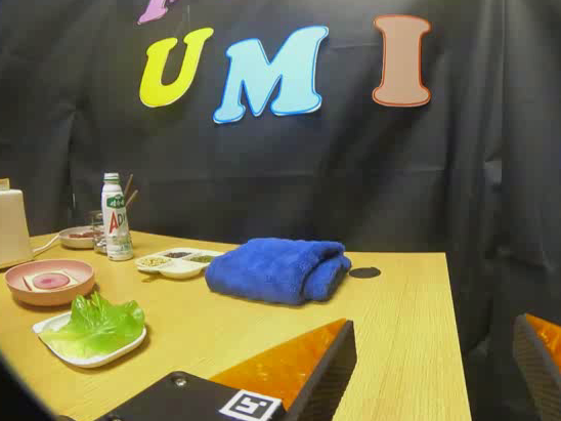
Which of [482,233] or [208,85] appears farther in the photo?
[208,85]

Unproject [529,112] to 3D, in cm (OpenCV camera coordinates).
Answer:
(40.1, -19.5, 42.2)

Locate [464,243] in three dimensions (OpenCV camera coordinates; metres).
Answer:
(0.330, 0.074, 0.544)

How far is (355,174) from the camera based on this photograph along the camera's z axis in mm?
619

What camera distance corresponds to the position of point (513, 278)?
48.5 cm

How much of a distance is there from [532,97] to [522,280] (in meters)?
0.383

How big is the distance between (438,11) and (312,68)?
0.953ft

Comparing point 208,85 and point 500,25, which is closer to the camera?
point 500,25

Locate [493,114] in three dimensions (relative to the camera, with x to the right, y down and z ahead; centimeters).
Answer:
(36.8, -20.3, 48.6)

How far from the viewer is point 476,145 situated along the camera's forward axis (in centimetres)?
50.7

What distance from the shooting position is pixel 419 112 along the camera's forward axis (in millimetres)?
558

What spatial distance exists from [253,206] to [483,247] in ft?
1.521

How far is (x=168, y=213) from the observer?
0.788m

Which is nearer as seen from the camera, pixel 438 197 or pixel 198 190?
pixel 438 197

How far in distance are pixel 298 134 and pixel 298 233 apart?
21.9cm

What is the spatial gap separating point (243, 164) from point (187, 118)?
202 mm

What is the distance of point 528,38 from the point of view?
407 millimetres

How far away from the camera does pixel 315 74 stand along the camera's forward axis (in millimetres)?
621

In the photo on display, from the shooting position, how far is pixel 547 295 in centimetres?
41.7

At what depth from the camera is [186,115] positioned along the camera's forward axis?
747 mm

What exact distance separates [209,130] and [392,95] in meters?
0.403
